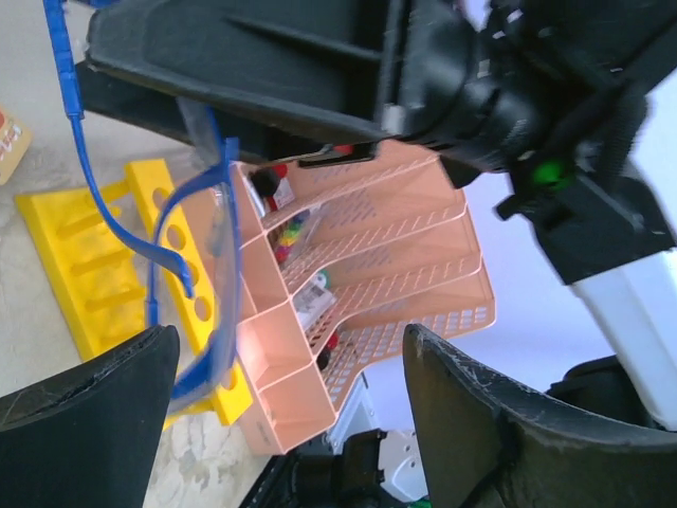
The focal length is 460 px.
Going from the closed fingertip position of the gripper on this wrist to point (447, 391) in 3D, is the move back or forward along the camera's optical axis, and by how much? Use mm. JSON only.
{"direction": "back", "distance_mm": 45}

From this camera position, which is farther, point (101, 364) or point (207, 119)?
point (207, 119)

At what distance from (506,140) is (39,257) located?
1.142 feet

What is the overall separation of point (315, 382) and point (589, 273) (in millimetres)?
360

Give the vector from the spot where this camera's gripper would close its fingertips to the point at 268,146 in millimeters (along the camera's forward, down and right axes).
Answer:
(38, -70, -13)

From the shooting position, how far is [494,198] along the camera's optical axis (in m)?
0.678

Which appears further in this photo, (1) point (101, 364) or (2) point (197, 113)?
(2) point (197, 113)

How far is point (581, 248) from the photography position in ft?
0.767

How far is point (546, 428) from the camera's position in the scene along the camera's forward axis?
0.225 feet

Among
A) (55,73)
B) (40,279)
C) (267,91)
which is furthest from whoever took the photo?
(55,73)

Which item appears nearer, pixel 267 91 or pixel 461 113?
pixel 267 91

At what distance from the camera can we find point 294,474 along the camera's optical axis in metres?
0.561

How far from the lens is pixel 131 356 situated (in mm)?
107

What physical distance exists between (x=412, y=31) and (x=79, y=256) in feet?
1.088

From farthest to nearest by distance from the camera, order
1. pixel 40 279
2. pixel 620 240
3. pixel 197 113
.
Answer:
pixel 40 279 > pixel 620 240 > pixel 197 113

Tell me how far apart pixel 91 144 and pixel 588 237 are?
42.0 centimetres

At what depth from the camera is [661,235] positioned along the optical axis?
23.1cm

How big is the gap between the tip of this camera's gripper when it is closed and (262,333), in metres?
0.402

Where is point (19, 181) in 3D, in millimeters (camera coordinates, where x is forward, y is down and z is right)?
(348, -58, -256)

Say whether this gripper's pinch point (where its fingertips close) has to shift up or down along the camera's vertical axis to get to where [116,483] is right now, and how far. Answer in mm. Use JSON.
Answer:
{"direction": "down", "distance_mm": 25}

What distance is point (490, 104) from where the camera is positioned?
20.0 cm

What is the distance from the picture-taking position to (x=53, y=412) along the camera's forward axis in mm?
74

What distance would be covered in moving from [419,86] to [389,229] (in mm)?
514

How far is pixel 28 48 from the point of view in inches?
15.06

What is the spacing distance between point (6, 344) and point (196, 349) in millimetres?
134

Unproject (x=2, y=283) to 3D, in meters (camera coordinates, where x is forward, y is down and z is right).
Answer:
(0.318, 0.021, -0.248)

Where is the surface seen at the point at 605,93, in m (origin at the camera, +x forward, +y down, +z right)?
(0.205, -0.070, 0.117)
